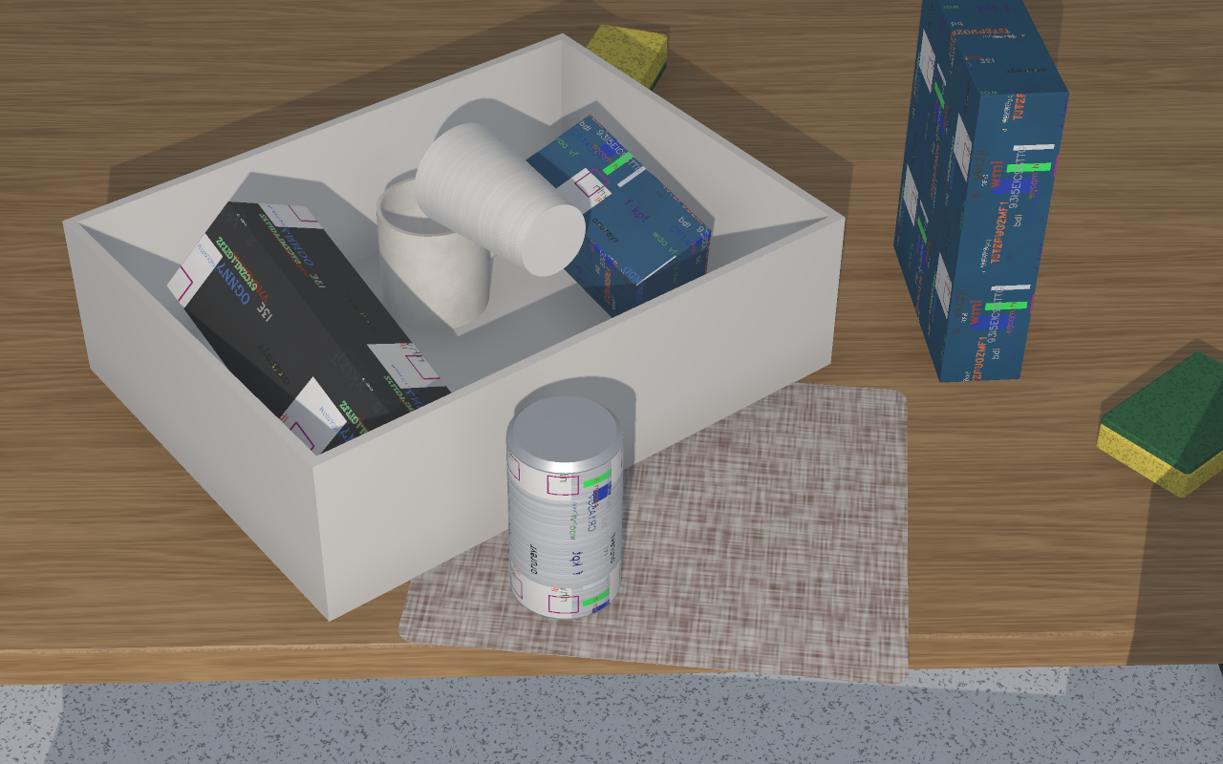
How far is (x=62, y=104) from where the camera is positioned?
1.648m

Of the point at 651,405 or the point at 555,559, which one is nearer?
the point at 555,559

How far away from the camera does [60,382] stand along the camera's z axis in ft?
4.503

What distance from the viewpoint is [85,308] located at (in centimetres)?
134.2

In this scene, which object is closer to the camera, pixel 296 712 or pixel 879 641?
pixel 879 641

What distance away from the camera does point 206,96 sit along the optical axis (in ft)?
5.444

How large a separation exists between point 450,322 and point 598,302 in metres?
0.103

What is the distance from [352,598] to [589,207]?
0.327 m

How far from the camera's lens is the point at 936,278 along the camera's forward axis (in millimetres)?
1376

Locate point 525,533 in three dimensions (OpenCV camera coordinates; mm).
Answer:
(-49, 86, 1169)

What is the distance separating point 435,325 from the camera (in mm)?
1413

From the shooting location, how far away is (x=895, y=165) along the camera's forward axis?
5.220 ft

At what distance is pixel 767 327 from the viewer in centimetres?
133.0

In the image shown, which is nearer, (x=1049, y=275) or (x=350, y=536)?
(x=350, y=536)

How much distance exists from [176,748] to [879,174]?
999mm

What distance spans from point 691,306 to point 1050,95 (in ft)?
0.828

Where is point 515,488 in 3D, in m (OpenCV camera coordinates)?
(-0.054, 0.060, 1.155)
